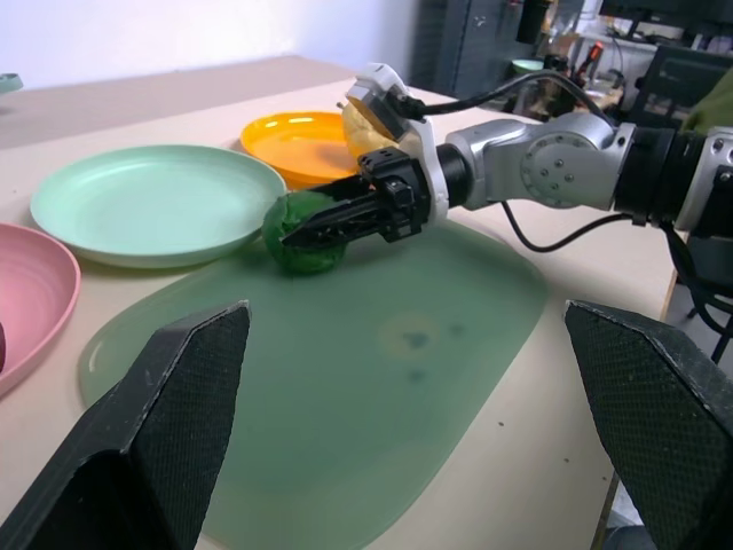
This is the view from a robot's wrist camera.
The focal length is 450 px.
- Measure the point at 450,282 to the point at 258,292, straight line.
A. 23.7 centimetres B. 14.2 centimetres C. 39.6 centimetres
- B
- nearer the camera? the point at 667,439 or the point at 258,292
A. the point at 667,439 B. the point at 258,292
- A
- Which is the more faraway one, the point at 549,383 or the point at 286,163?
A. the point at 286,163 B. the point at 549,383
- A
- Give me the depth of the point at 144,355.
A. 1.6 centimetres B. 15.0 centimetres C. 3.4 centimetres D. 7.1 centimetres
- D
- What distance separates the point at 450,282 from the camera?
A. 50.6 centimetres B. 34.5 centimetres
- B
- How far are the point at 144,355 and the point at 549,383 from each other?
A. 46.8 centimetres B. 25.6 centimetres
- B
